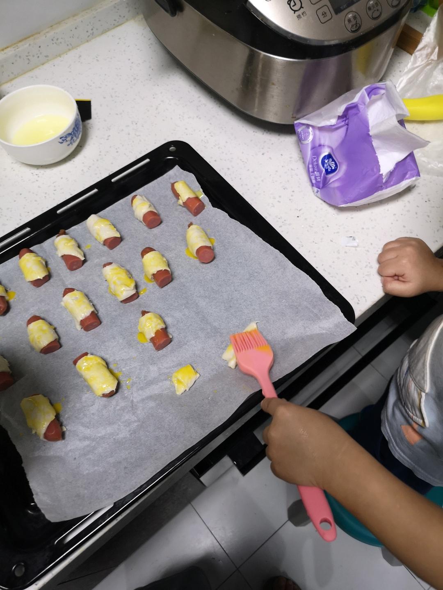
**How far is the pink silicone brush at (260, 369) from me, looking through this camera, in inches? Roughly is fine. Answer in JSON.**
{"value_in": 22}

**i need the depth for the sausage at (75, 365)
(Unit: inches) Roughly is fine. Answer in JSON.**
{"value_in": 23}

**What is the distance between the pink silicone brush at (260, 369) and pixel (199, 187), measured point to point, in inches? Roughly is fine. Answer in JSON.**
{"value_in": 9}

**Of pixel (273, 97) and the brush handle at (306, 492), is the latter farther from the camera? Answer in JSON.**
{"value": false}

